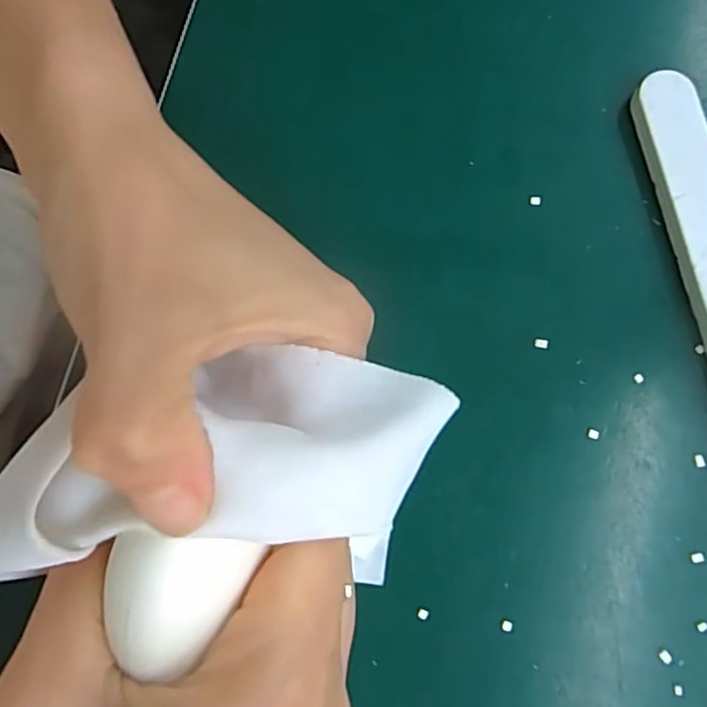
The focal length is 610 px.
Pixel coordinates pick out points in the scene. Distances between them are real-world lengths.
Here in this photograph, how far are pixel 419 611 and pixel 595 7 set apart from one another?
7.95 inches

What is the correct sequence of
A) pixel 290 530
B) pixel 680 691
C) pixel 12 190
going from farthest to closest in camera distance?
1. pixel 12 190
2. pixel 680 691
3. pixel 290 530

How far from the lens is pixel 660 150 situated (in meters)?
0.178

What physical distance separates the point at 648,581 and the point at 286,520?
0.115 m

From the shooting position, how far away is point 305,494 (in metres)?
0.119

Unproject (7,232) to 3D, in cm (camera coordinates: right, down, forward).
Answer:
(-19.3, -6.9, 35.5)

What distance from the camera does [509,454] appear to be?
0.179 meters

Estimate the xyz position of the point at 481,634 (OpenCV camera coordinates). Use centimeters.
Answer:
(3.6, 7.8, 17.3)

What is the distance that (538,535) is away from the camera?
175 mm

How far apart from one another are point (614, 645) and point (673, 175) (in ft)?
0.455

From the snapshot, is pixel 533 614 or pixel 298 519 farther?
pixel 533 614

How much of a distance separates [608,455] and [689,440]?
2.5 cm

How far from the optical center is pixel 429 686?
6.78 inches

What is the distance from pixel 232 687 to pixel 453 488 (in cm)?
8.4

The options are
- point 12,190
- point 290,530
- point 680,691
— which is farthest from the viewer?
point 12,190

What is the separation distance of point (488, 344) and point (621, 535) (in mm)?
67

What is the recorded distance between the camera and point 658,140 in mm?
178

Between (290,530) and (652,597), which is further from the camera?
(652,597)

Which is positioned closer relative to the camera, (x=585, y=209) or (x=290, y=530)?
(x=290, y=530)

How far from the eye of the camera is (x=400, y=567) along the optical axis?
17.9 centimetres

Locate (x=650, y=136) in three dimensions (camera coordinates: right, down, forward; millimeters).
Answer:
(93, -68, 179)

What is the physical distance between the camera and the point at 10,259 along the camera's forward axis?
34.2 centimetres

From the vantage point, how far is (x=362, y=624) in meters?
0.178
